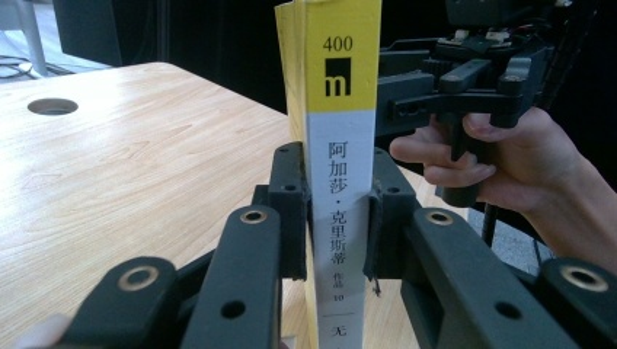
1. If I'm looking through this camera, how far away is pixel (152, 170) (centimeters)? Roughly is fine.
Depth: 34 cm.
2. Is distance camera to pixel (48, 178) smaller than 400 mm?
Yes
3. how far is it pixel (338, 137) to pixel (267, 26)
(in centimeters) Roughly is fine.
Roughly 144 cm in a straight line.
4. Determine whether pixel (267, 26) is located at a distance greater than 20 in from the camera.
Yes
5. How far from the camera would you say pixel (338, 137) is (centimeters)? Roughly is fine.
It's 8 cm away.
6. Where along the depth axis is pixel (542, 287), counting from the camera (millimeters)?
Somewhere near 61 mm.
